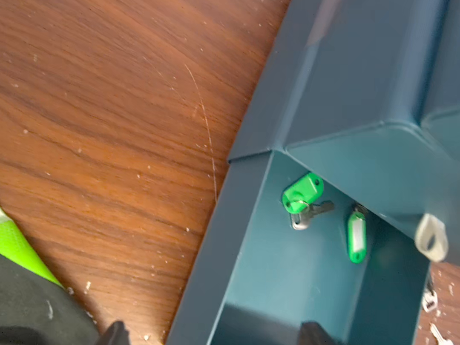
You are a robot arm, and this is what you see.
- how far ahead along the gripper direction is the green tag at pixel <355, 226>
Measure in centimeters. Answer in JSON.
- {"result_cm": 16}
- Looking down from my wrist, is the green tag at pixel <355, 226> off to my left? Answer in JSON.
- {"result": false}
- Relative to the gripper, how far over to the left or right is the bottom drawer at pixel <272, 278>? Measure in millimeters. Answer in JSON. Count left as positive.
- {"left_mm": -53}
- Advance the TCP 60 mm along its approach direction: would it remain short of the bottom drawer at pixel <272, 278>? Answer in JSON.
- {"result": true}
